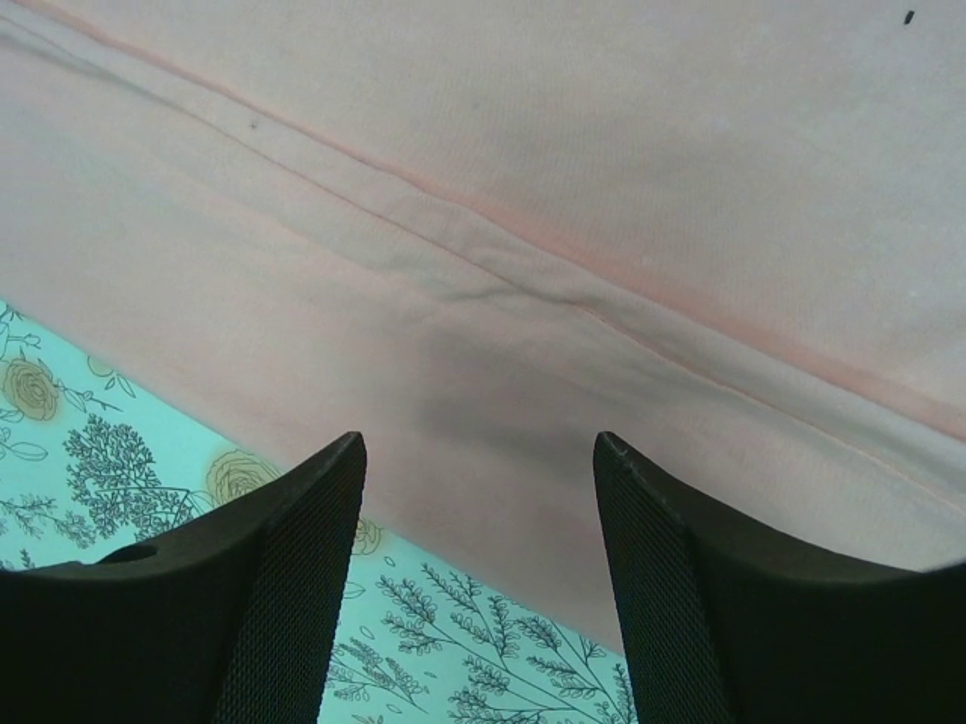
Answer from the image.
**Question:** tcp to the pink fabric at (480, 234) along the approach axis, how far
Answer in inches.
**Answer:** Approximately 2.3 inches

